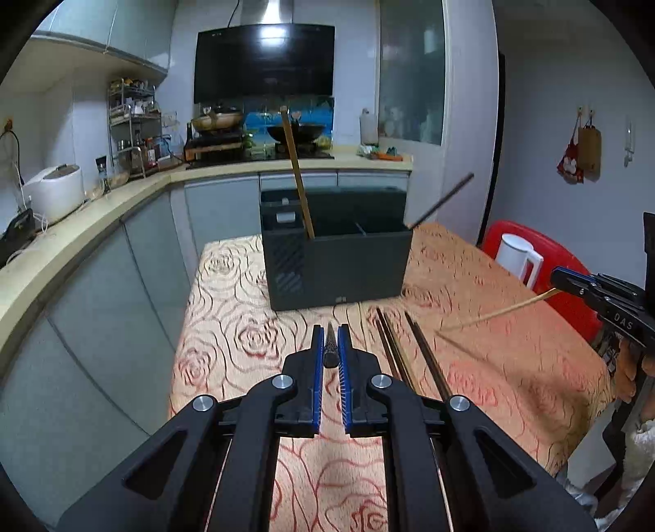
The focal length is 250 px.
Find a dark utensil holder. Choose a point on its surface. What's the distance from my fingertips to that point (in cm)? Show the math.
Where the fingertips would meet: pixel (326, 337), depth ~ 13.1 cm
Dark utensil holder: pixel (355, 259), depth ~ 34.6 cm
Ahead = object depth - fingertip depth = 34.6 - 13.1 = 21.5 cm
Right of the fingertips ~ 4.0 cm
Down from the fingertips ~ -5.2 cm
Distance = sqrt(ahead**2 + right**2 + down**2) = sqrt(21.5**2 + 4.0**2 + (-5.2)**2) = 22.5 cm
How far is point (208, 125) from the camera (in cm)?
101.7
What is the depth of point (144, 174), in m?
0.959
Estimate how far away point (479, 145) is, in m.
0.888
